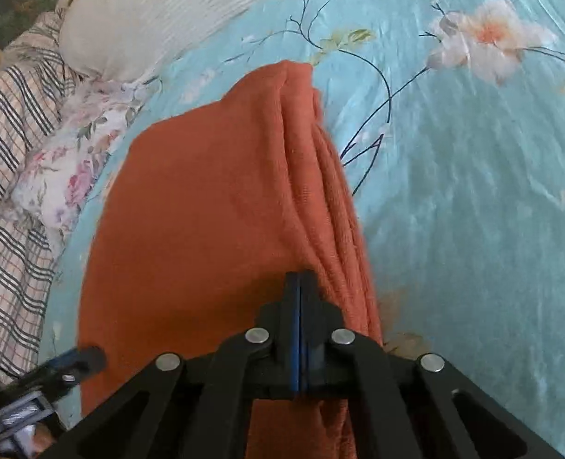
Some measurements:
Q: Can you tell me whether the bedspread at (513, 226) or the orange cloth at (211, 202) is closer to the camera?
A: The bedspread
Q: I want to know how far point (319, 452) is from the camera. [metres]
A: 0.085 m
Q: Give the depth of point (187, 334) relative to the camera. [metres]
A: 0.133 m
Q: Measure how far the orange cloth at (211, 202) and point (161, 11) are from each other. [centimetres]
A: 48.5 cm
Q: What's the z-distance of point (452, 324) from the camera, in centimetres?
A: 8.8 cm
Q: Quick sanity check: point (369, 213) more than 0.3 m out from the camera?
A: No
